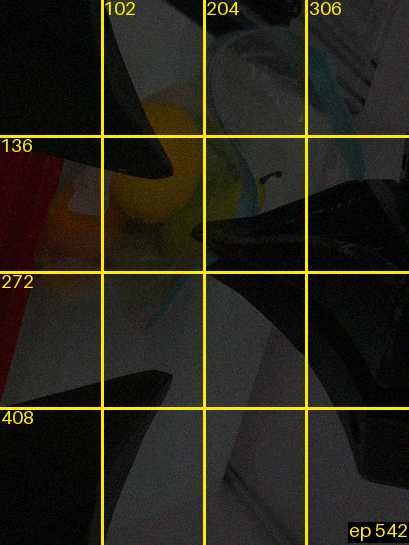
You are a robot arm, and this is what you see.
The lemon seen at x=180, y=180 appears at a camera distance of 9 inches.
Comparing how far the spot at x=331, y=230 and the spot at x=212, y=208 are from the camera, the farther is the spot at x=212, y=208.
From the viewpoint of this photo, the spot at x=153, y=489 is 21 inches away.
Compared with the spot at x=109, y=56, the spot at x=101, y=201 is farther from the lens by 6 inches.
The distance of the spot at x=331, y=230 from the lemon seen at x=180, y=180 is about 5 inches.
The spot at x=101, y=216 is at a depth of 9 inches.
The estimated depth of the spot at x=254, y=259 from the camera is 5 inches.
